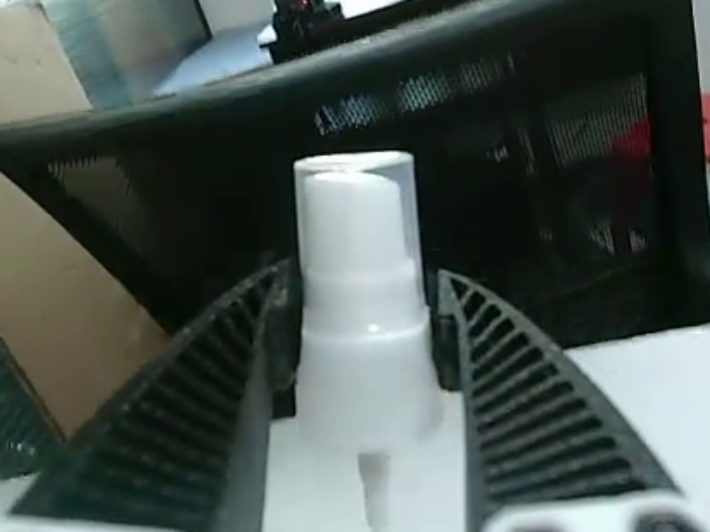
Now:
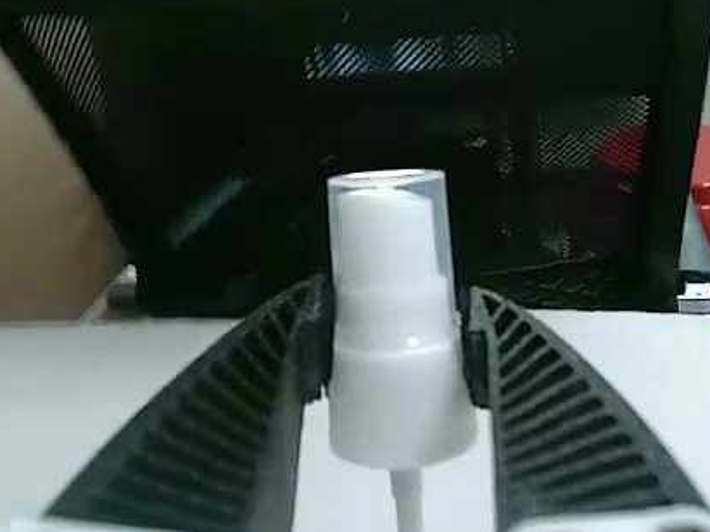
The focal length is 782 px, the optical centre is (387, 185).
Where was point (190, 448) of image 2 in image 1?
on the gripper
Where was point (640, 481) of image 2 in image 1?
on the gripper
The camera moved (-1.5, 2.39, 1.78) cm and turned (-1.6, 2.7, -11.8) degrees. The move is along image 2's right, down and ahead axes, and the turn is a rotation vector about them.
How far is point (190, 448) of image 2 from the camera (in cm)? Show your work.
In image 1: it moves with the camera, so can't triangulate
Estimated depth ~ 9.5 cm
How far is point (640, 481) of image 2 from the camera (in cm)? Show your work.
In image 1: it moves with the camera, so can't triangulate
Estimated depth ~ 8.7 cm
